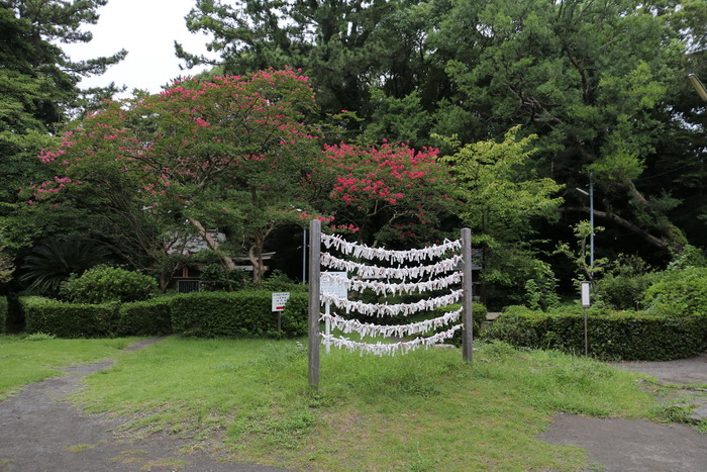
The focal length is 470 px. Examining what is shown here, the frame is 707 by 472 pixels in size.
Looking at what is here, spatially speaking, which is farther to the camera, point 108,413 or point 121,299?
point 121,299

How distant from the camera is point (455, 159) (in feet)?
49.9

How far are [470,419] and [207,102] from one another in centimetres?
948

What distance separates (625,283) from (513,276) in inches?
132

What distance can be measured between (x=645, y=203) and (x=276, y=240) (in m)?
15.5

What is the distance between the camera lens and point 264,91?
1188cm

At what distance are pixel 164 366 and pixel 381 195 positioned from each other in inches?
291

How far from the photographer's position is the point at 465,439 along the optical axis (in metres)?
4.29

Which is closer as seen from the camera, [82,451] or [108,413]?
[82,451]

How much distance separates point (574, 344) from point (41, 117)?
1964 cm

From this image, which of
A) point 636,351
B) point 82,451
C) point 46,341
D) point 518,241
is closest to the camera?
point 82,451

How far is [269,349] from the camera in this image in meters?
8.46

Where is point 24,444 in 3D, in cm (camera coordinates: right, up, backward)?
(-310, -196, -440)

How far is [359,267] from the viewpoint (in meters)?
6.11

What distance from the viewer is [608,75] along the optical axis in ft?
53.2

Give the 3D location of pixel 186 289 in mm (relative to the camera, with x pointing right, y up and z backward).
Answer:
(-6912, -2213, -19297)

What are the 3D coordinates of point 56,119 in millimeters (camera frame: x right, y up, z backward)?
(-11712, 4573, -18375)

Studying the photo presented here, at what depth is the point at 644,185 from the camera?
21062mm

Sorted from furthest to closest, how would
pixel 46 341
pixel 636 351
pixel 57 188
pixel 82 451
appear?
pixel 57 188, pixel 46 341, pixel 636 351, pixel 82 451

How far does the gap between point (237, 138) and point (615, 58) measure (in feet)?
45.7

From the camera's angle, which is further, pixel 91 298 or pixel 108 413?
pixel 91 298

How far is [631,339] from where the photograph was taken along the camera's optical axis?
28.1 feet

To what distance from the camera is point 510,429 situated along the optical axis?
4.57 meters
